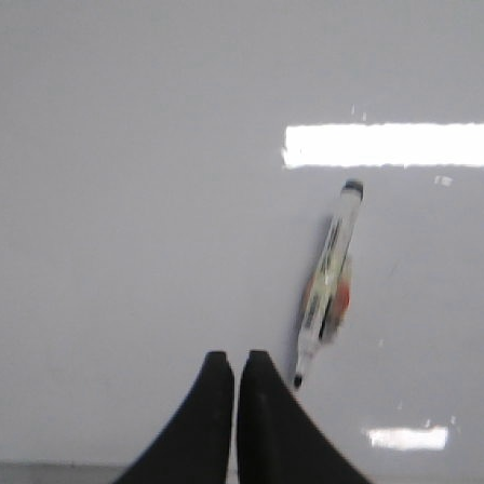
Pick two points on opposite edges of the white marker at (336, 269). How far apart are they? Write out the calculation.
Physical size ≈ 13.9 cm
Endpoints: (297, 386), (362, 192)
Apparent size = √((362 - 297)² + (386 - 192)²) = 205 px
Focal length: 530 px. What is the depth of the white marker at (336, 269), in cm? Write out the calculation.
Depth = focal length × physical size / apparent size = 530 × 13.9 / 205 = 35.9 cm
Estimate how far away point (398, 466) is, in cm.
32.8
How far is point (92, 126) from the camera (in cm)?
40.3
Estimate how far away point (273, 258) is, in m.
0.373
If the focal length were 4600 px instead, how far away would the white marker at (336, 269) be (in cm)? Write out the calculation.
Depth = focal length × physical size / apparent size = 4600 × 13.9 / 205 = 311.9 cm
